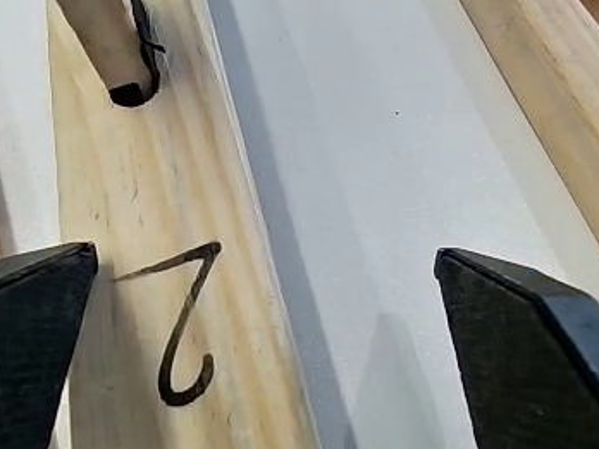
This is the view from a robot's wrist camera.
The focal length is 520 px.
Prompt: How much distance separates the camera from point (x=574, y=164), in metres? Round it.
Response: 0.12 m

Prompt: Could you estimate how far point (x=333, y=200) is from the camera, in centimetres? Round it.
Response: 13 cm

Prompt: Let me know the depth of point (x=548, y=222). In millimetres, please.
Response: 126 mm

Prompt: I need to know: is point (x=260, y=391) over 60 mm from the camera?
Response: yes

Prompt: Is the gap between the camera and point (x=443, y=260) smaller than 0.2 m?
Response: yes

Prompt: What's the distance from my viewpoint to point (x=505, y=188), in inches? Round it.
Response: 5 in

